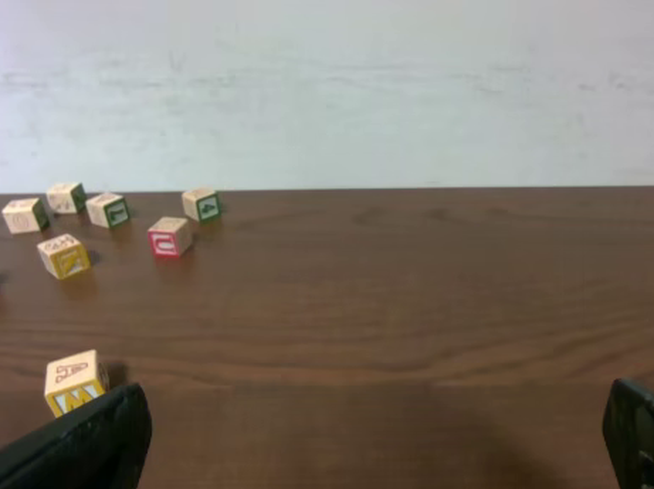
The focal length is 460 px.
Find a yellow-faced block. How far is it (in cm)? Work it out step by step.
Location: (64, 254)
Edge pixels: (57, 236), (71, 274)
Size in the image = √((71 − 57)² + (274 − 236)²) = 40 px
Real size ≈ 3.8 cm
Depth = focal length × real size ÷ size in the image = 460 × 3.8 ÷ 40 = 43.7 cm
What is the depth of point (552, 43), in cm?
53.4
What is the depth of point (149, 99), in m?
0.546
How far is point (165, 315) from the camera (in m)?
0.389
